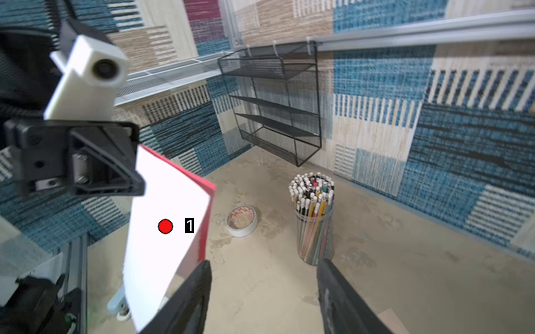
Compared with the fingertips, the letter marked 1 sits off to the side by 3.1 in to the left.
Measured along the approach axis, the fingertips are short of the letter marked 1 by 2.1 in.
